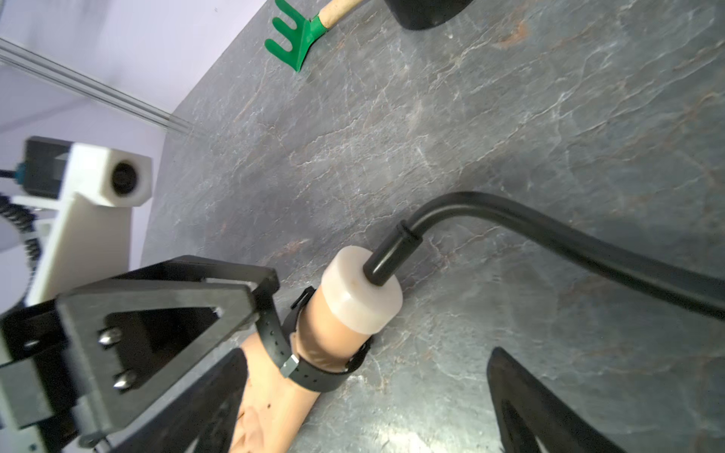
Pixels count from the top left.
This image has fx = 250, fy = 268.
what's the forward distance to the black pot at <419, 14> from the fingertips along the gripper's pointing direction
(Unit: centimetres)
18.3 cm

In this wrist-cam shot, is the black pot at <419, 14> on the left or the right side of the fingers?
right

on the wrist cam picture how far up or down is the black pot at <419, 14> from where the fingers aim
(Unit: centimetres)
up by 13.4 cm

